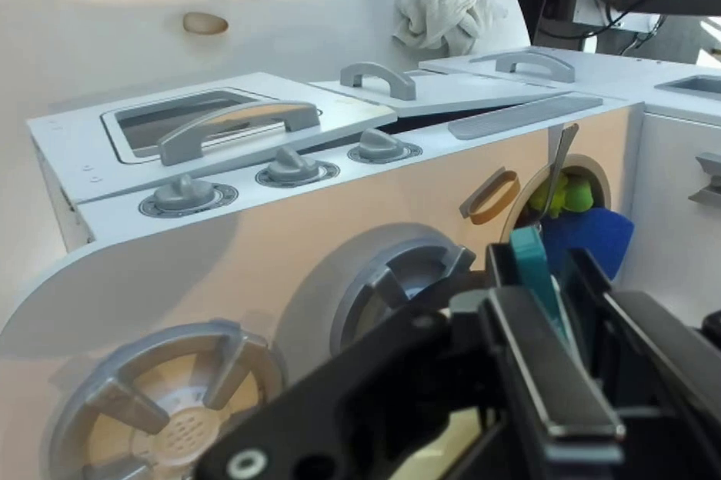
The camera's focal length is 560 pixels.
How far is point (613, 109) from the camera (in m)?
0.544
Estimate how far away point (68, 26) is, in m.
0.617
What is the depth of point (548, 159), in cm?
50.1
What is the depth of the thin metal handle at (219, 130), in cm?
42.4
